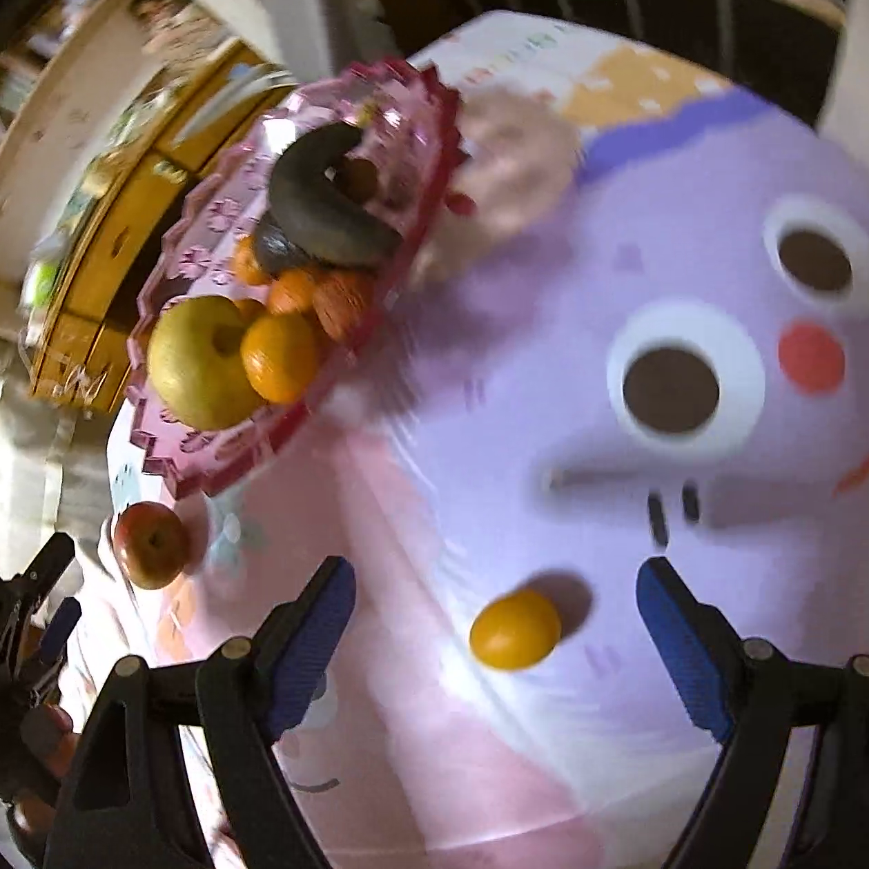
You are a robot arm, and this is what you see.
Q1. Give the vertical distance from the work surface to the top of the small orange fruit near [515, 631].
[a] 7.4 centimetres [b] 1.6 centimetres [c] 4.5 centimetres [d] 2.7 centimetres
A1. d

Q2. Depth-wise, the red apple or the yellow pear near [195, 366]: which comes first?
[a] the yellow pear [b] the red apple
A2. a

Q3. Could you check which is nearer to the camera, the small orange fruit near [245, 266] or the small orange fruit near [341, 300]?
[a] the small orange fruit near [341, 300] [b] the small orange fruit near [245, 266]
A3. a

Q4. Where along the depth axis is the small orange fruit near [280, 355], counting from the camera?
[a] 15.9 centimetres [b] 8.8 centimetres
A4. a

